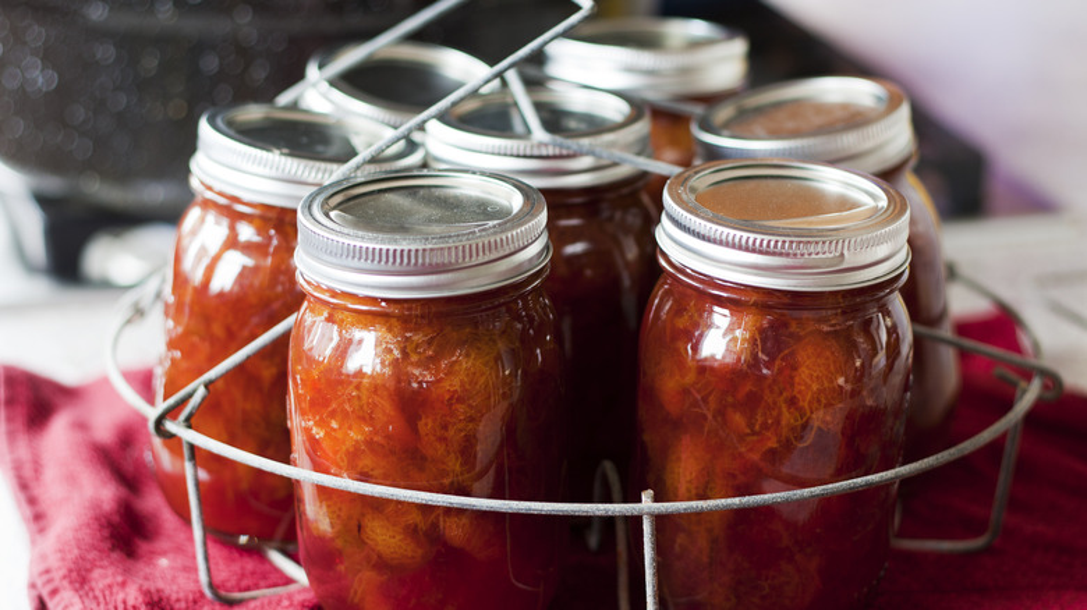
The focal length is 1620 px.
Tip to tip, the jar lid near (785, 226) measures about 7 centimetres.
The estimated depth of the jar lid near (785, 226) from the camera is 46 centimetres.
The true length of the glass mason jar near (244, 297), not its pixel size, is 14 centimetres.
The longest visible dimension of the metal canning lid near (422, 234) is 7 centimetres.
